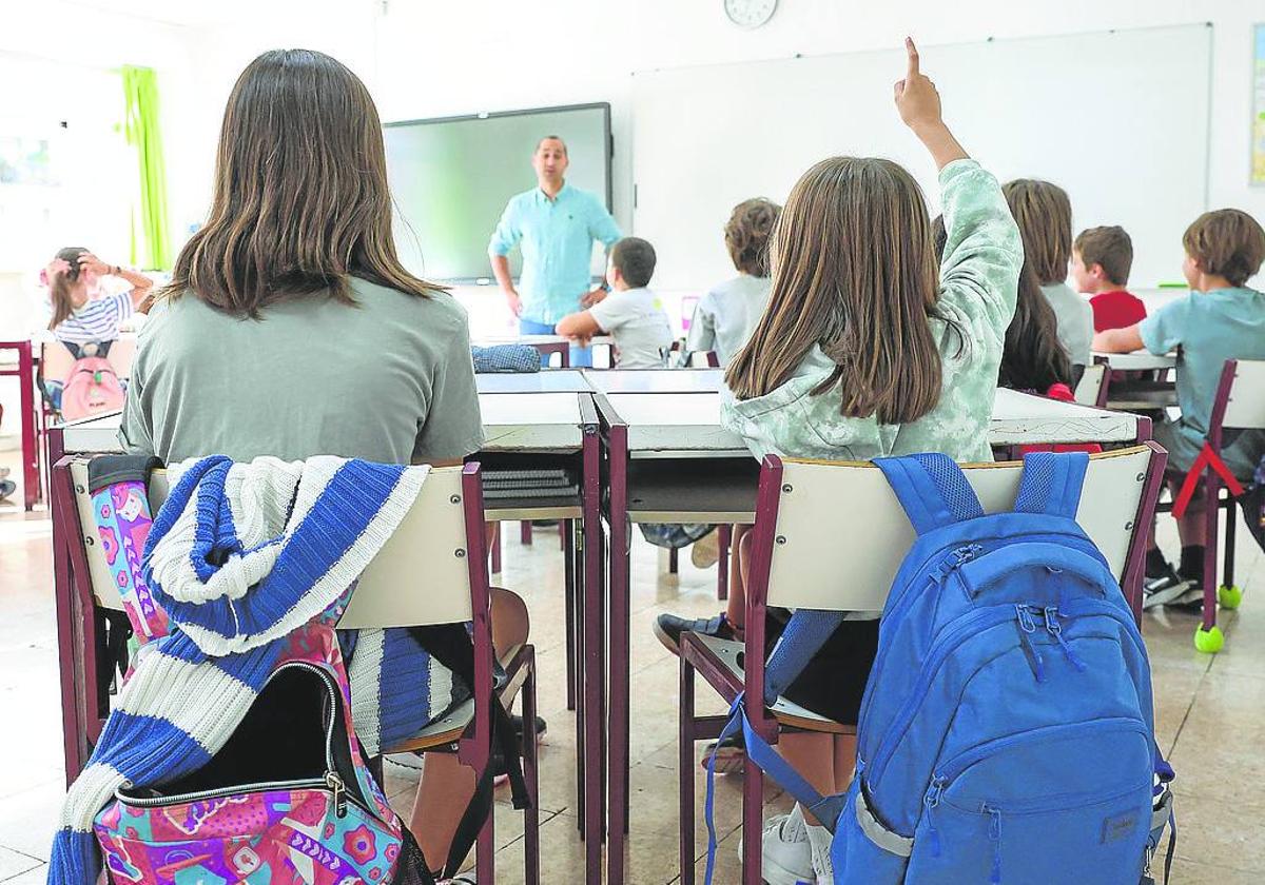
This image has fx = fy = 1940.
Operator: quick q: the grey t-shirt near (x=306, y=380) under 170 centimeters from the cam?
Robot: Nope.
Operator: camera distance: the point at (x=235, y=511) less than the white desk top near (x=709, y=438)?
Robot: Yep.
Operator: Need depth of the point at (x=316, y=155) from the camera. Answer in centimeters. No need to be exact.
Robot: It's 230 centimeters away.
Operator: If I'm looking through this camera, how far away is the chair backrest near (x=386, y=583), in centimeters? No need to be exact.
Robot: The camera is 214 centimeters from the chair backrest near (x=386, y=583).
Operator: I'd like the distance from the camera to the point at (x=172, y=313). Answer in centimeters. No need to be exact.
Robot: It's roughly 229 centimeters from the lens.
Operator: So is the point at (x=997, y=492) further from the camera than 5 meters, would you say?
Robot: Nope.
